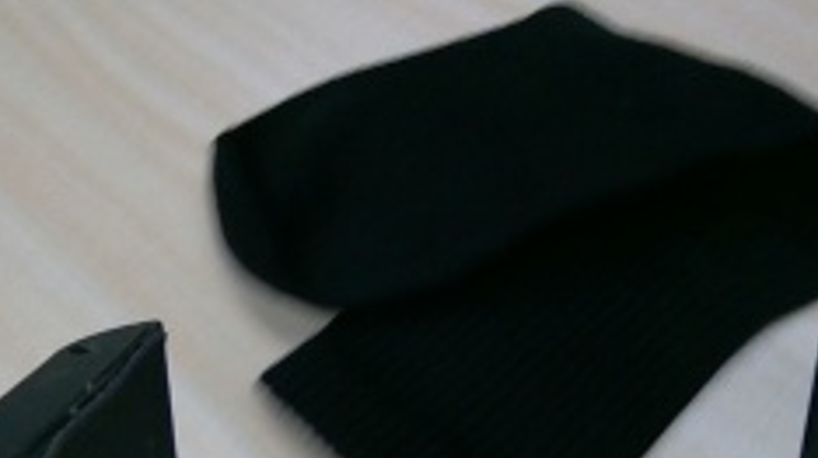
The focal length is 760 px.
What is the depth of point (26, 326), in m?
0.200
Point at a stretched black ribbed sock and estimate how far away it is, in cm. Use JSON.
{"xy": [561, 201], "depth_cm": 18.9}
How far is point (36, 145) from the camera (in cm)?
22.4
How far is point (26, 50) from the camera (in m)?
0.241
